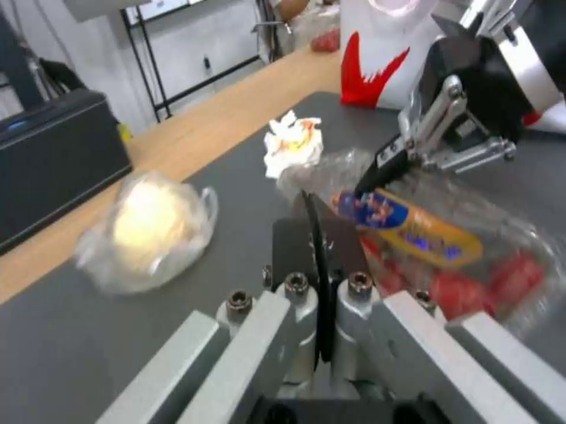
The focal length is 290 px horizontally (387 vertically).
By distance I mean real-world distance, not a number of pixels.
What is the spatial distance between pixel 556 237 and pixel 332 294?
0.224 meters

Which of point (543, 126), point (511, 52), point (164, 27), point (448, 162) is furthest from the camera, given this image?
point (164, 27)

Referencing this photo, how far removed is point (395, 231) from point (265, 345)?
172mm

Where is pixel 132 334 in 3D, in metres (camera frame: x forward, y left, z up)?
(0.229, 0.120, -0.073)

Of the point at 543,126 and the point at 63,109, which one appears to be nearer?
the point at 543,126

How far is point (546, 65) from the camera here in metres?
0.155

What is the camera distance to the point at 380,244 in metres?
0.216

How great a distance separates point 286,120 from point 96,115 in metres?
0.273

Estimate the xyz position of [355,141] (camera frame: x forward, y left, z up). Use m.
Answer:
(0.379, -0.097, 0.072)

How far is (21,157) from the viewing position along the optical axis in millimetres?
356

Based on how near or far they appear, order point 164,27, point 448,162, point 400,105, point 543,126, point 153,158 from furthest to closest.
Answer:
point 164,27 → point 153,158 → point 400,105 → point 543,126 → point 448,162

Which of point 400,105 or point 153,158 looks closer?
point 400,105

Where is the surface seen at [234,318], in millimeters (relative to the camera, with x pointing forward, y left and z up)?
(89, 15, -24)

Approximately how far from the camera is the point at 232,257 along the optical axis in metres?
0.270

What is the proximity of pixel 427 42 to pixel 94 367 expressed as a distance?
39.3cm

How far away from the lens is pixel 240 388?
61 millimetres

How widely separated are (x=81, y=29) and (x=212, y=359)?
2.906 m

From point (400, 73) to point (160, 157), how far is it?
0.382 metres

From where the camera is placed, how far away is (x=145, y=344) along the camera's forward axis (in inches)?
8.69

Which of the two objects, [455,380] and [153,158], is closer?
[455,380]

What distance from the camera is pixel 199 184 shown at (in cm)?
38.2

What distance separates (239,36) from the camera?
3352mm

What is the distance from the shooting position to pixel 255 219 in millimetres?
303
